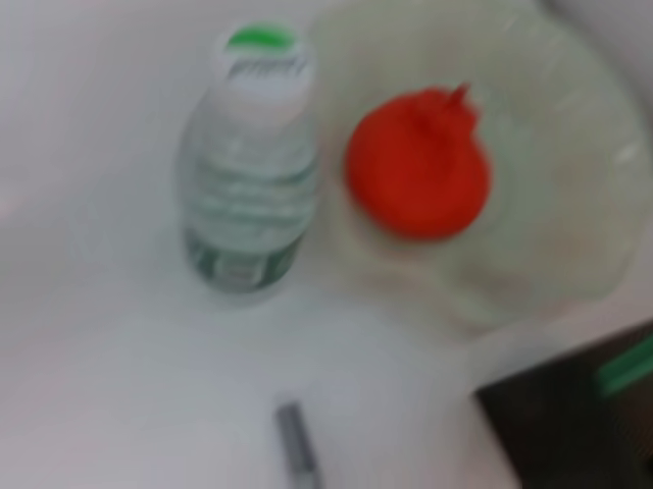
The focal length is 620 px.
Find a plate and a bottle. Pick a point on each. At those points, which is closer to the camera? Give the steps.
Plate: at (571, 204), depth ≈ 38.0 cm
Bottle: at (250, 173), depth ≈ 22.2 cm
Compare the depths: 22.2 < 38.0
Closer: bottle
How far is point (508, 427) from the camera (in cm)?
31.8
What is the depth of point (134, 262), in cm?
33.5
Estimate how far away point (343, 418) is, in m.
0.324
